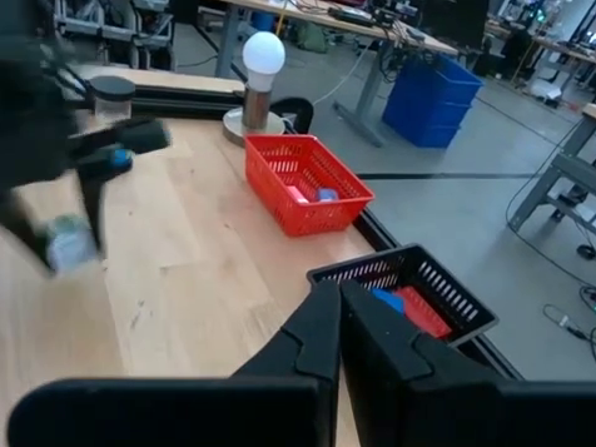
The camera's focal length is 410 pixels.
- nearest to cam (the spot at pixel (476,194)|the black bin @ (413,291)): the black bin @ (413,291)
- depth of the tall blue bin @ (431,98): 3.0m
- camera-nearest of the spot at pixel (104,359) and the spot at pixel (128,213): the spot at pixel (104,359)
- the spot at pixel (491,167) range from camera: 3.3m
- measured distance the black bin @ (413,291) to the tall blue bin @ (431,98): 2.9m
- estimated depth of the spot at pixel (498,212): 2.7m
